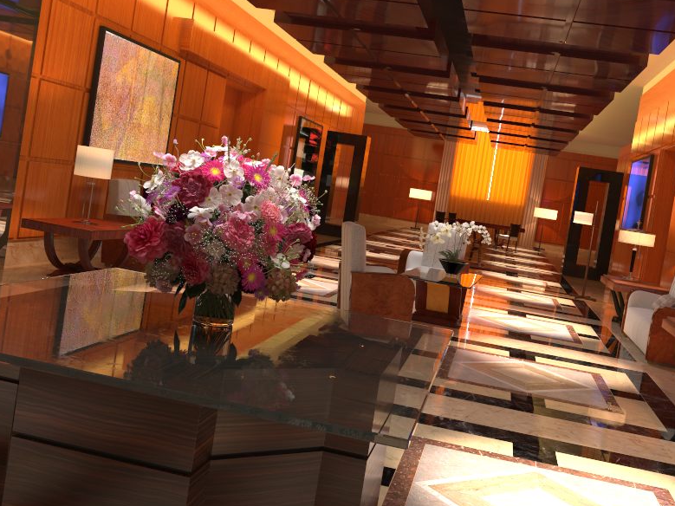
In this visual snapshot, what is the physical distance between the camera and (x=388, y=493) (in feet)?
11.1

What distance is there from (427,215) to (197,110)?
1911 cm

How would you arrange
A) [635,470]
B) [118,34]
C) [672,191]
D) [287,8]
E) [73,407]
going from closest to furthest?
[73,407] < [635,470] < [118,34] < [287,8] < [672,191]

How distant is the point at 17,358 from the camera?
197 centimetres

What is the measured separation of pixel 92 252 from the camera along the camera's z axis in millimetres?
7922

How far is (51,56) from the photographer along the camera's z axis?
24.9ft

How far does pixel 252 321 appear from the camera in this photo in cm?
286

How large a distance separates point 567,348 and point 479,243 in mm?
16656

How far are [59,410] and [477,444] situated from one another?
269 cm

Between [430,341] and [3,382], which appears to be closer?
[3,382]

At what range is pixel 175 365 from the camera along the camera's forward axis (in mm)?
2105

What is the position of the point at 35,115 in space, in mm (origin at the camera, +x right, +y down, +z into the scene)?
(-2935, -1341, 7525)

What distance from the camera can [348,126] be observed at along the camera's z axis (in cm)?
2128

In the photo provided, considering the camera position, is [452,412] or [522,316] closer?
[452,412]

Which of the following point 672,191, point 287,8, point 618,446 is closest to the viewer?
point 618,446

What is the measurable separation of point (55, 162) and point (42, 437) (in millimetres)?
6421

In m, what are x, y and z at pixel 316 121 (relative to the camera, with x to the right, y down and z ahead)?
(-0.49, -3.07, 17.84)

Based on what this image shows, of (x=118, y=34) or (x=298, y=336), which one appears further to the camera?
(x=118, y=34)

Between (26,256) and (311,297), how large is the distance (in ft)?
9.71

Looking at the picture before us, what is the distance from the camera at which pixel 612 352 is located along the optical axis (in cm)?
791

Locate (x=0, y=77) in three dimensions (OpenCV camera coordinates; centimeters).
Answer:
(-298, -156, 683)

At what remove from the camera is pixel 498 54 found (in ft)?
32.3

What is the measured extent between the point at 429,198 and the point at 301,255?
26.2 m
